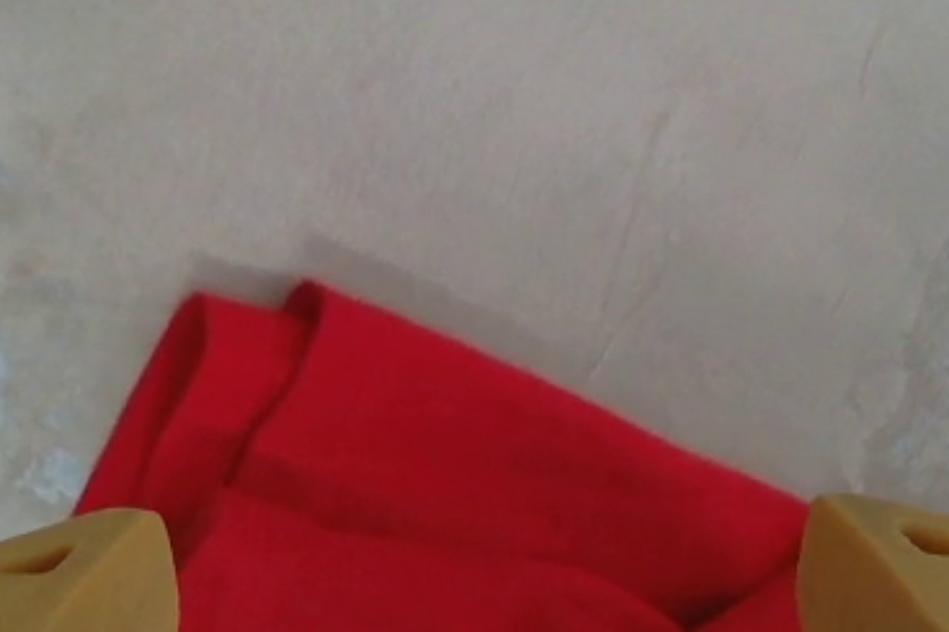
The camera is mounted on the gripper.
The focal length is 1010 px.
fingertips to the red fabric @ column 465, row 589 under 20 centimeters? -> yes
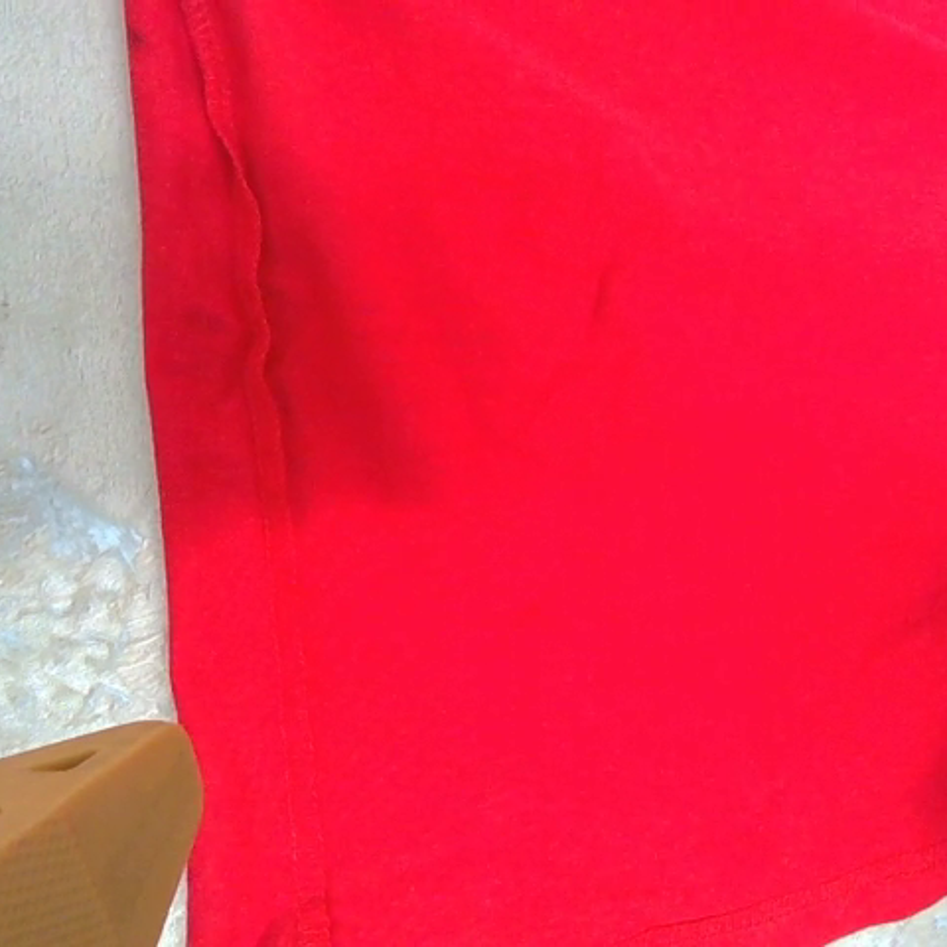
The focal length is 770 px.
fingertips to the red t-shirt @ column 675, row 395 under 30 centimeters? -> yes
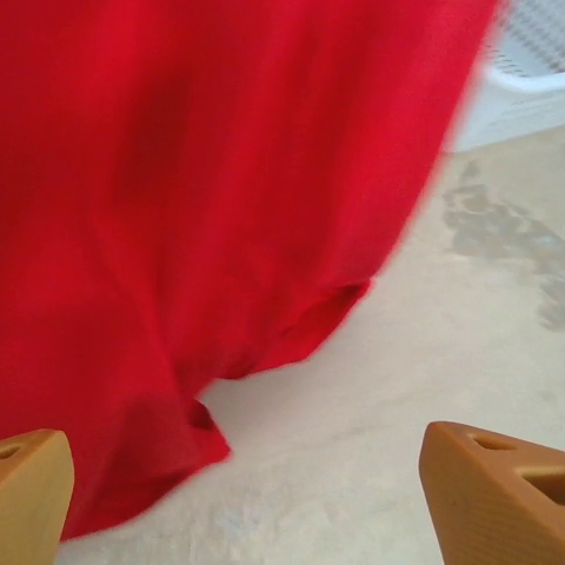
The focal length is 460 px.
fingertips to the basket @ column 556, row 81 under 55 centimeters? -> yes
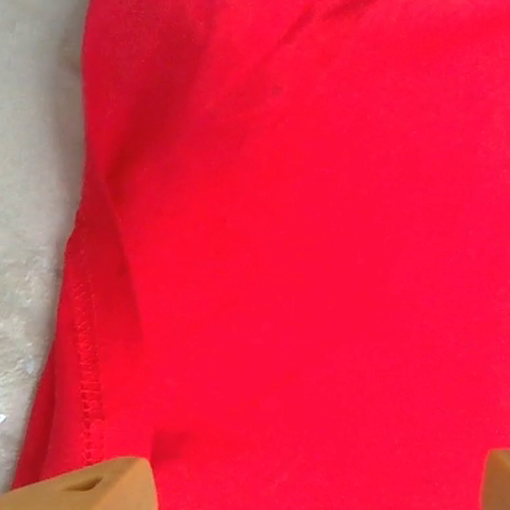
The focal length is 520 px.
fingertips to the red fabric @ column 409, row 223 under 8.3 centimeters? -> no
